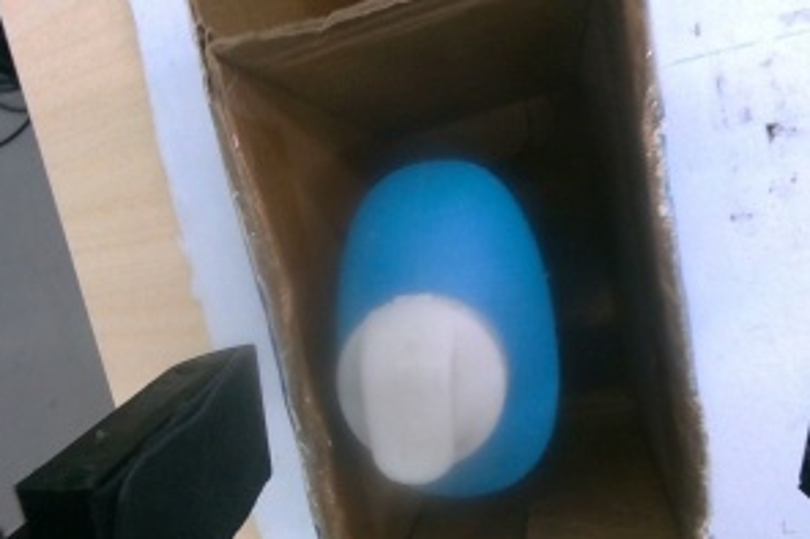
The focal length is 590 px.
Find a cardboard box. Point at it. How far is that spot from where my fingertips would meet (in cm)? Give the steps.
Where the fingertips would meet: at (528, 363), depth: about 11.2 cm
Cardboard box: at (359, 88), depth: about 18.6 cm
Forward = object depth - fingertip depth = 18.6 - 11.2 = 7.4 cm
Right of the fingertips: about -4.6 cm
Down from the fingertips: about -8.2 cm
Distance = sqrt(forward^2 + right^2 + down^2) = sqrt(7.4^2 + (-4.6)^2 + (-8.2)^2) = 12.0 cm
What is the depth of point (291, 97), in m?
0.172
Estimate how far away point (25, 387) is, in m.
1.039
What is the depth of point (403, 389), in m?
0.104
